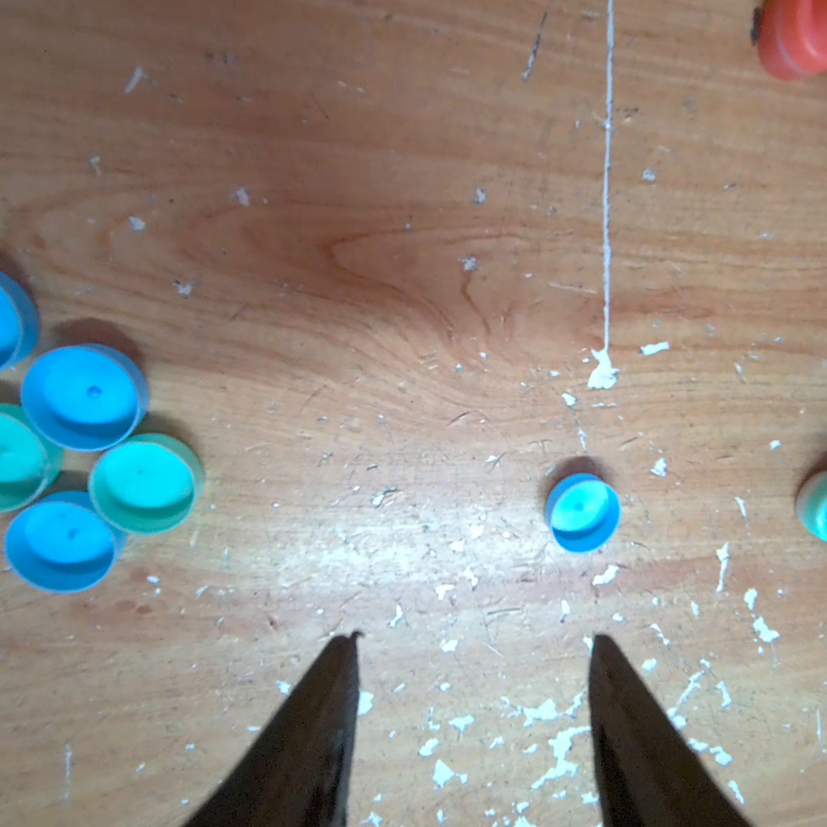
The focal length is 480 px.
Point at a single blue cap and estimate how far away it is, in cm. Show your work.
Pixel: (582, 512)
Edge pixels: (550, 527), (618, 497)
Apparent span = √((618 − 550)² + (527 − 497)²) = 74 px
Physical span ≈ 2.7 cm
Distance from the camera = focal length × physical span ÷ apparent span = 480 × 2.7 ÷ 74 = 17.5 cm
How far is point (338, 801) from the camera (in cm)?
8.4
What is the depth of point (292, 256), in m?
0.133
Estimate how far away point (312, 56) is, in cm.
12.3
